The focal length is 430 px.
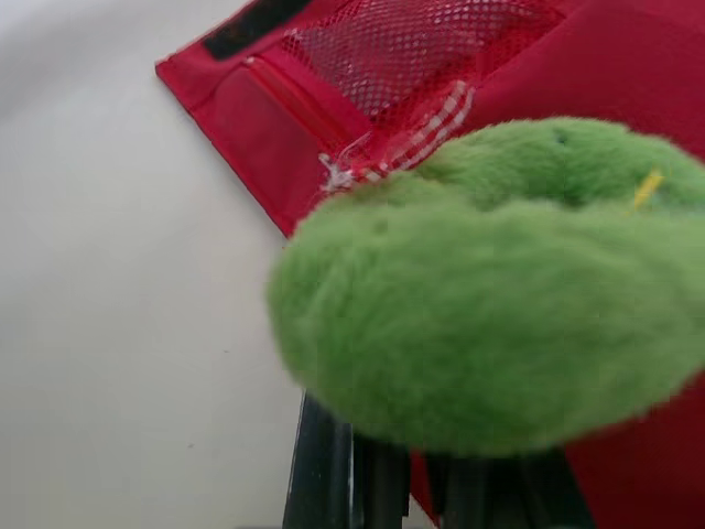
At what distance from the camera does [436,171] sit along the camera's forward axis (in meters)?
0.07

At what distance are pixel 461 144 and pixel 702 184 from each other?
0.04 meters

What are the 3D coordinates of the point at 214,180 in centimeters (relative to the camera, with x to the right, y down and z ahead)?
(-6.4, -3.8, 19.5)

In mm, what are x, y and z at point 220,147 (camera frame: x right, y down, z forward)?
(-63, -55, 202)

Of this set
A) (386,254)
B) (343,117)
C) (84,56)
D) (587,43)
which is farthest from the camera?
(84,56)

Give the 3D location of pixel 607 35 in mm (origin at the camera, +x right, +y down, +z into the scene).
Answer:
(77, -69, 128)

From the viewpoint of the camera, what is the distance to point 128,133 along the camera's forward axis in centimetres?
22.1

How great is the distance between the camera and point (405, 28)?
19.6cm

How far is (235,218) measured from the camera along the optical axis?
0.598 feet

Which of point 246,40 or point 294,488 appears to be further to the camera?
point 246,40

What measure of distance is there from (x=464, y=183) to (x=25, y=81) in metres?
0.31

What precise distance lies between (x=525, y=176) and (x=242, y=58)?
0.634 feet

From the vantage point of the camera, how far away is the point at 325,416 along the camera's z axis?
0.06 metres

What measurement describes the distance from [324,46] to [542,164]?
6.79 inches

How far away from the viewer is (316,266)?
0.192 feet

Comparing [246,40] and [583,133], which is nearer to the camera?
[583,133]

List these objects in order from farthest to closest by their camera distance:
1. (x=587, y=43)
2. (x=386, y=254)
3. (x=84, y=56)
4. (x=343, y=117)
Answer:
(x=84, y=56) → (x=343, y=117) → (x=587, y=43) → (x=386, y=254)

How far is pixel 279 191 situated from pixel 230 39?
0.369 ft

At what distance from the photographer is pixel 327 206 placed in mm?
68

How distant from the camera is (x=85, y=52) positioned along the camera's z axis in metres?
0.26

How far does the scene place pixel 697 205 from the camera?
2.47 inches

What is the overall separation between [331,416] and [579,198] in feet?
0.17

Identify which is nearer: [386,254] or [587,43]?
[386,254]
